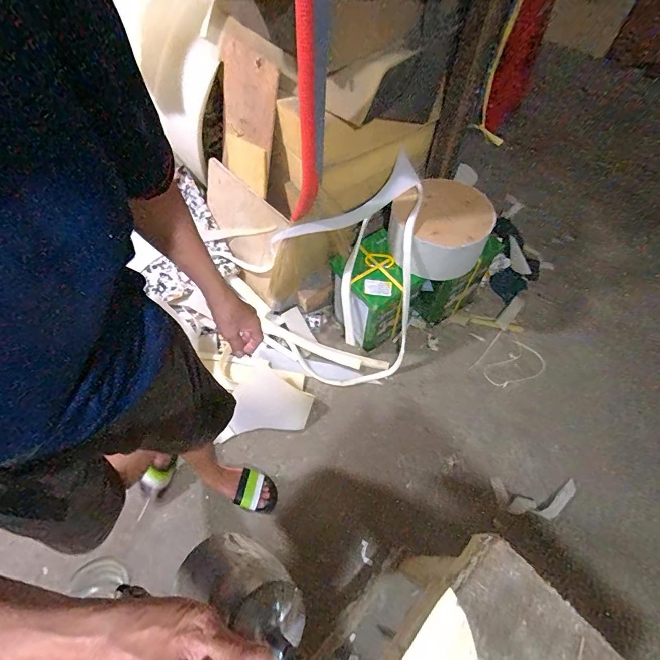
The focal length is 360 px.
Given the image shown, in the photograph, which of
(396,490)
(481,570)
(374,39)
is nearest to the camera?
(481,570)

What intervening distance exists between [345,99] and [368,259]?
0.467 m

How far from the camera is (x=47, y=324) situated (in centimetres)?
35.7

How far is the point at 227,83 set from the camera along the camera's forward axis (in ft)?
3.500

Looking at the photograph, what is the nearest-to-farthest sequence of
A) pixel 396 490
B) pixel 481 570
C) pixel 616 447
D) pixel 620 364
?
pixel 481 570 → pixel 396 490 → pixel 616 447 → pixel 620 364

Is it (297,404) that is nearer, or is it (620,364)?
(297,404)

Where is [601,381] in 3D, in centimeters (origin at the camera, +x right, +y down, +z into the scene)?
(104.7, 19.7, 139.6)

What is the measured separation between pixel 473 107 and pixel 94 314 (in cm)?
112.2

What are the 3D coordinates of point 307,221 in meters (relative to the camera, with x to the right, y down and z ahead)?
(-0.064, -0.313, 1.040)

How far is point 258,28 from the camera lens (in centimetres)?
98.0

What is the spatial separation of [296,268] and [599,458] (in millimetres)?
1213

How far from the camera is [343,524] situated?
1.106 metres

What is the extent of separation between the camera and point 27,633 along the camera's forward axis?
226mm

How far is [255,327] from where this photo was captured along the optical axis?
630 mm

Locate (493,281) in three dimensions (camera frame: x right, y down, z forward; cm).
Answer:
(70.9, -20.8, 156.6)

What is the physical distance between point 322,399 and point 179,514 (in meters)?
0.571

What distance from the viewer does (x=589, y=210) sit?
4.943ft

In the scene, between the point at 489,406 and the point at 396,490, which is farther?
the point at 489,406

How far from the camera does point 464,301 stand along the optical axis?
1431 mm

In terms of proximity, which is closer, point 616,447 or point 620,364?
point 616,447

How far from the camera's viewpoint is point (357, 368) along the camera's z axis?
136.8 centimetres

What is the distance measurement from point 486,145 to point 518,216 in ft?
2.505

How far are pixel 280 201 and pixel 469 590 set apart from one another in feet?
3.488
